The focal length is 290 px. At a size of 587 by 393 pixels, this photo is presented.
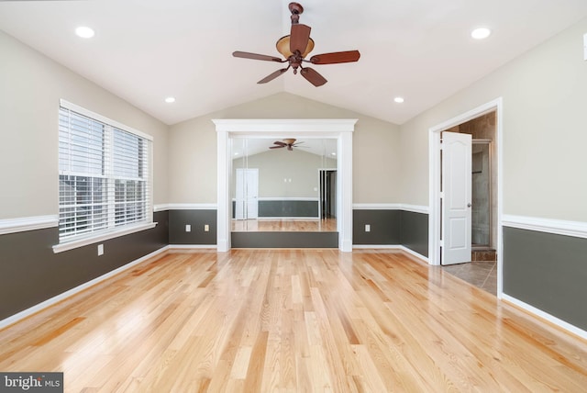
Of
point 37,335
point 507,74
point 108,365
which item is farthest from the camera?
point 507,74

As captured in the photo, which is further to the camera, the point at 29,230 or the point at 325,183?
the point at 325,183

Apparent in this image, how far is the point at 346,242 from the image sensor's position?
17.7 feet

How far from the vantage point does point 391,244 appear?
5.59 metres

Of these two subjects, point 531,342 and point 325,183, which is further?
point 325,183

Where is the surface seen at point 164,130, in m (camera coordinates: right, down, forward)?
(-2.41, -1.23, 5.37)

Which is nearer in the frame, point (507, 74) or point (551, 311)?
point (551, 311)

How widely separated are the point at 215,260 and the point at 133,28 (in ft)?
10.9

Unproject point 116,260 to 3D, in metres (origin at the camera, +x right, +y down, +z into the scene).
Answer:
(-2.37, 0.86, 3.86)

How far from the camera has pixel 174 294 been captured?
310cm

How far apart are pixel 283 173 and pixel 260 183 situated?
549 mm

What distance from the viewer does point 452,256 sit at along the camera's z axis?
4445 millimetres

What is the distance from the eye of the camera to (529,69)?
2.65 m

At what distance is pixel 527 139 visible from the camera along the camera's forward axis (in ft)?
8.83

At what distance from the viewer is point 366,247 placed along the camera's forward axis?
5570 mm

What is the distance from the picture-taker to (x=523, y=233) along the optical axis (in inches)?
108

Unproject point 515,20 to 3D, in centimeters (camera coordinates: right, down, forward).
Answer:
(180, -142, 233)

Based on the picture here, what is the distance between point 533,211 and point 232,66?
3.79 m

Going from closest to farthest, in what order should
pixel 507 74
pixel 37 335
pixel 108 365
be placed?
1. pixel 108 365
2. pixel 37 335
3. pixel 507 74

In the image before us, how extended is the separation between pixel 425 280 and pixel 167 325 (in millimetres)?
3012

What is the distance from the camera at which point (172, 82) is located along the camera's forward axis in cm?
391

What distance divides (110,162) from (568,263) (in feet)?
16.5

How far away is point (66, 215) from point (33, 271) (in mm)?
690
